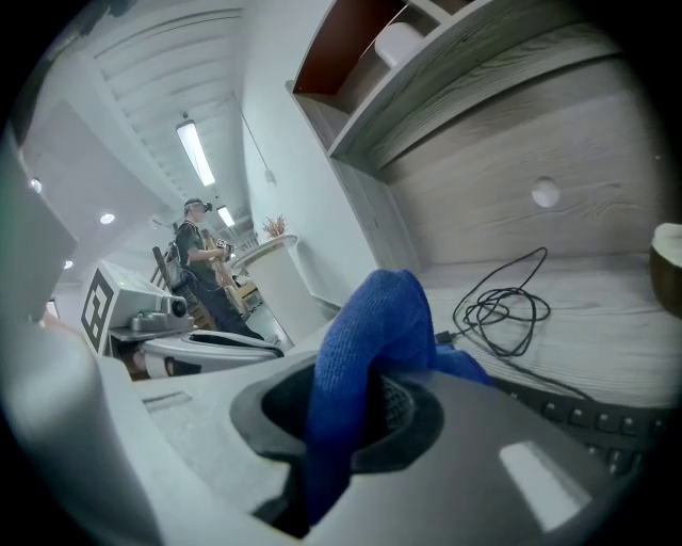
Q: At what distance from the camera does the blue cloth @ <368, 342> appear?
[A] 13 centimeters [B] 8 centimeters [C] 23 centimeters [D] 5 centimeters
A: B
Q: I want to know how far the spot at pixel <392, 166> is from the camera.
[A] 17 centimeters [B] 65 centimeters [C] 33 centimeters
A: C
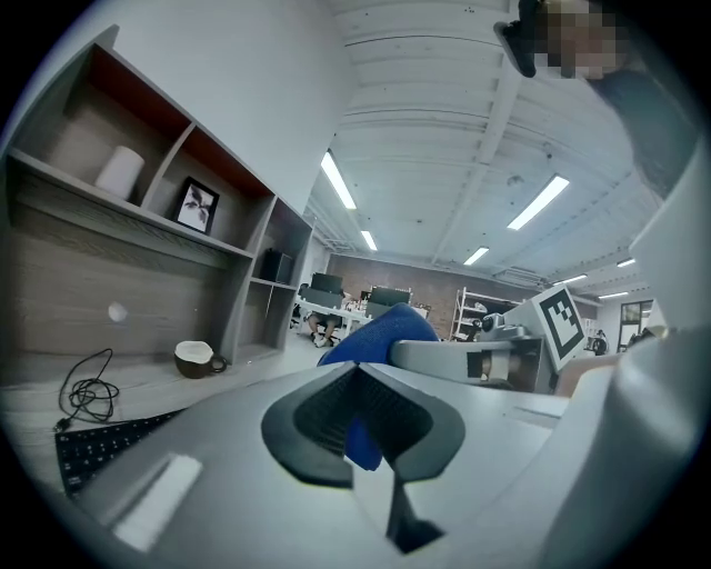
Q: At what distance from the camera does the cloth @ <378, 333> appear?
[A] 15 centimeters [B] 22 centimeters [C] 11 centimeters
A: A
Q: I want to know how far the spot at pixel <401, 216> is from the camera.
[A] 713 centimeters [B] 74 centimeters [C] 157 centimeters [D] 335 centimeters
A: D
